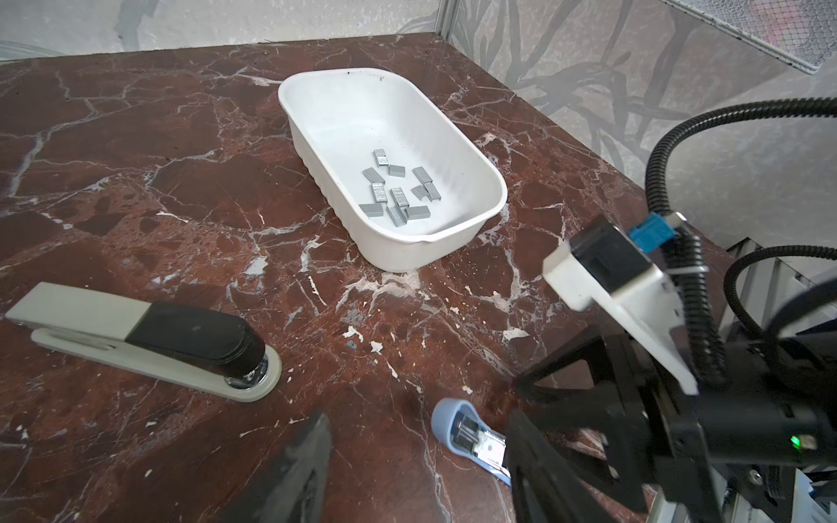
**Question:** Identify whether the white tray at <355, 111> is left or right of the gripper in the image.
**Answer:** Left

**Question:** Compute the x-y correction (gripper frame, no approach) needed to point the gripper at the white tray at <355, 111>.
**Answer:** 2.9 in to the left / 3.0 in up

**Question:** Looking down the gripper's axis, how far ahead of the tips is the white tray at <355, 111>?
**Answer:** Approximately 14.3 in

